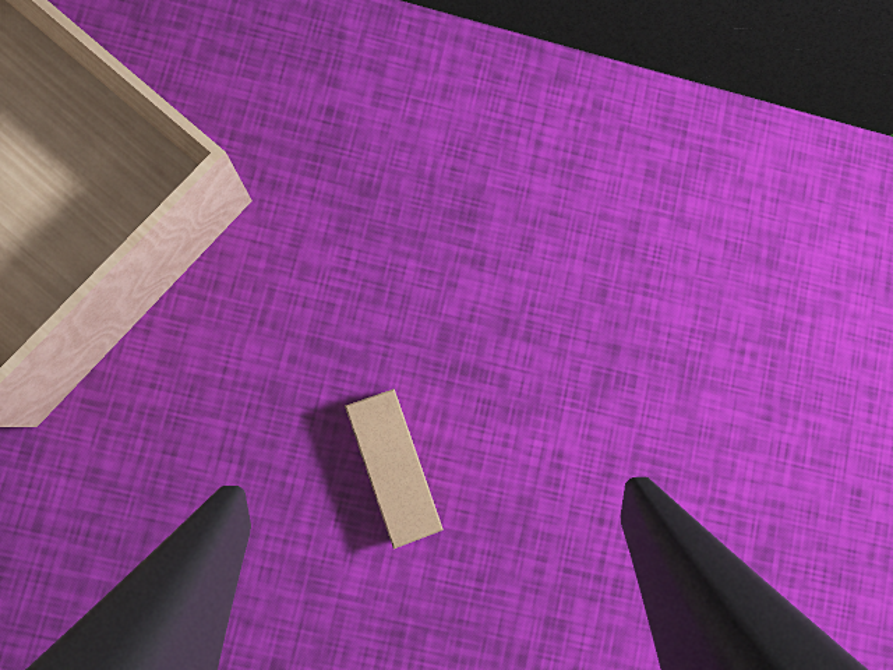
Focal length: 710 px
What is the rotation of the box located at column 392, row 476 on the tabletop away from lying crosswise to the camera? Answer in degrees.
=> 70 degrees
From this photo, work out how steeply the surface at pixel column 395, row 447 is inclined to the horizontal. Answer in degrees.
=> 0 degrees
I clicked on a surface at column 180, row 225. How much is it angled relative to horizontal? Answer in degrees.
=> 90 degrees
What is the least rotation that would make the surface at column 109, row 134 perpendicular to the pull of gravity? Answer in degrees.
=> 0 degrees
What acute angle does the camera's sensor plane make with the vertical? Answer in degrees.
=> 81 degrees
